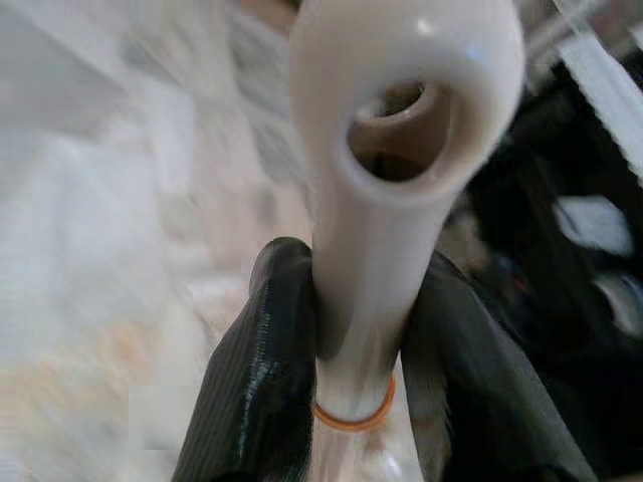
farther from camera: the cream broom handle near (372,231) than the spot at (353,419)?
No
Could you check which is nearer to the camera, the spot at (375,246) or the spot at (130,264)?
spot at (375,246)
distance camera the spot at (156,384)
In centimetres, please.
74.3
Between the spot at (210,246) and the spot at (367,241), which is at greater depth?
spot at (210,246)
